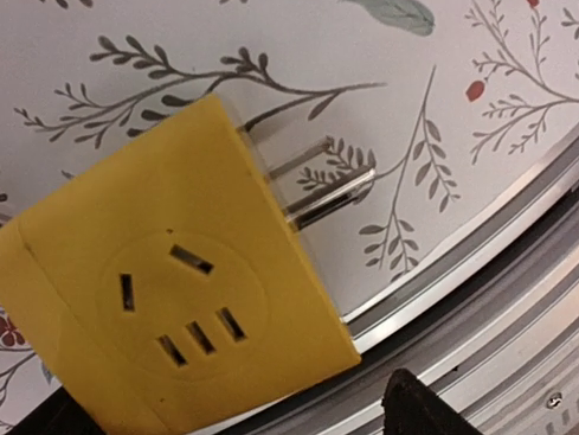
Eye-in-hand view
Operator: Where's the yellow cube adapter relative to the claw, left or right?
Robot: It's left for the yellow cube adapter.
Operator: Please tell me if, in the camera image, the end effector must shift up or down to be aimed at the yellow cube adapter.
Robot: That's a move up.
